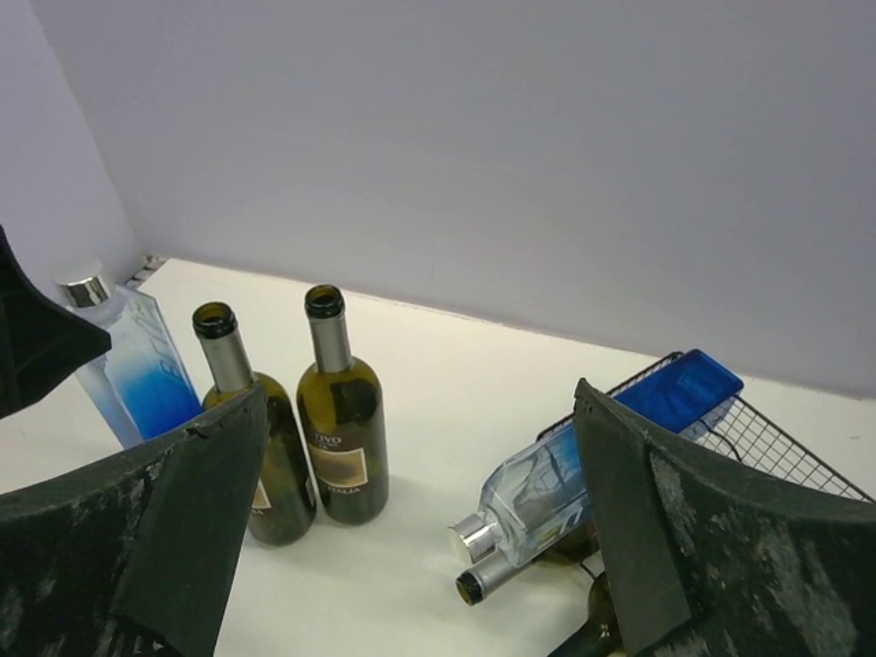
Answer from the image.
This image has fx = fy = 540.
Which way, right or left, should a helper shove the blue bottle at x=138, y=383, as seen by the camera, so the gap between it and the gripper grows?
left
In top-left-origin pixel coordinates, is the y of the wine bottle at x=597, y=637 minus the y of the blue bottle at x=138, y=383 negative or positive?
positive
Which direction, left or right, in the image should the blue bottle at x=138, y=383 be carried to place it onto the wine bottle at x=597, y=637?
right
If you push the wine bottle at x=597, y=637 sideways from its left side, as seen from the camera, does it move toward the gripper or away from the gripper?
away from the gripper
